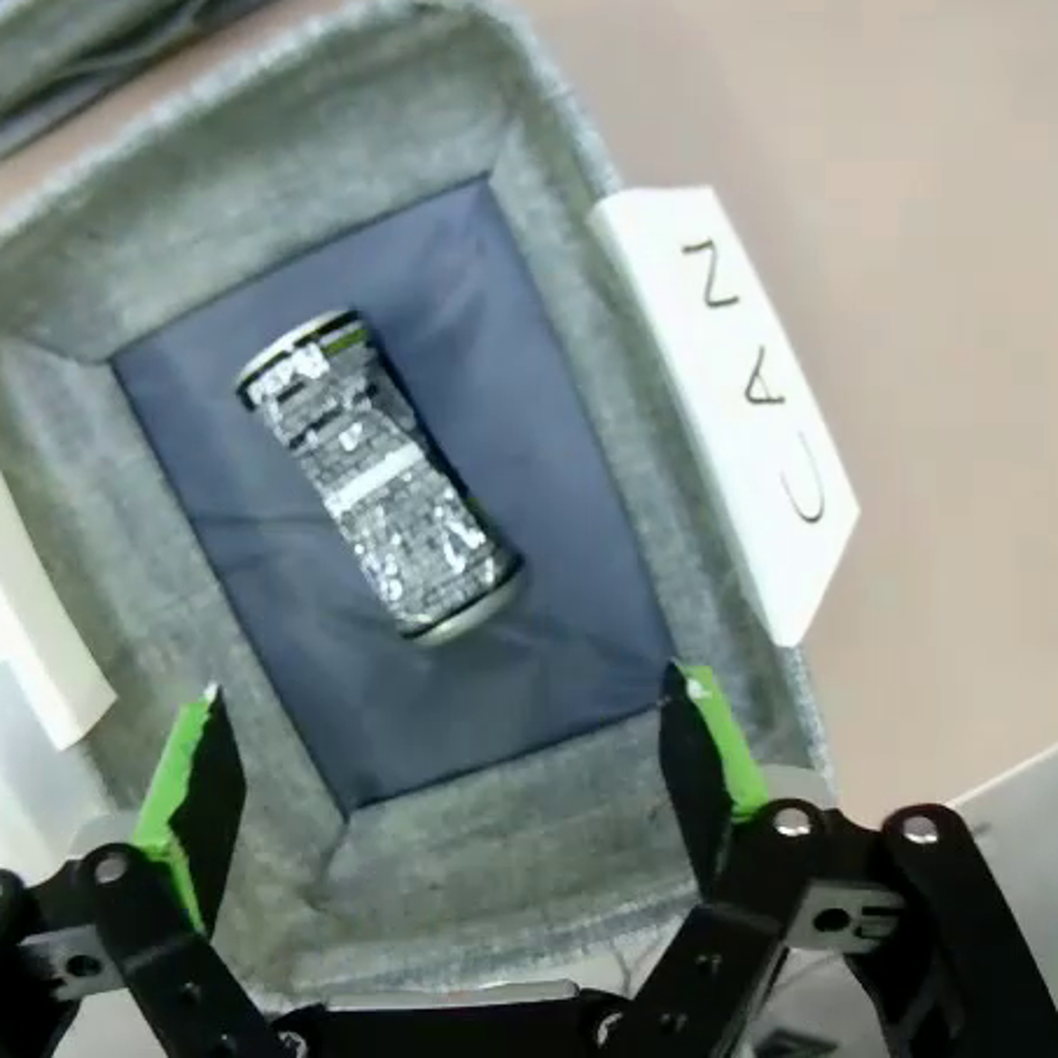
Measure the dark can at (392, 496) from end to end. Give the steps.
Physical span ≈ 11.5 cm
Endpoints: (285, 335), (477, 622)
Span in the image = √((477 - 285)² + (622 - 335)²) = 345 px
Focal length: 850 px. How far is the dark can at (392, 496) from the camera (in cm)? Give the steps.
Distance = focal length × physical span / span in the image = 850 × 11.5 / 345 = 28.3 cm
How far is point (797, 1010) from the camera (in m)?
1.352
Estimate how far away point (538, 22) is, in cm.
28.0
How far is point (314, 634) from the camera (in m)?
0.337
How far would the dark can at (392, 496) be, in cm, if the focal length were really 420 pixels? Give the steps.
Distance = focal length × physical span / span in the image = 420 × 11.5 / 345 = 14.0 cm
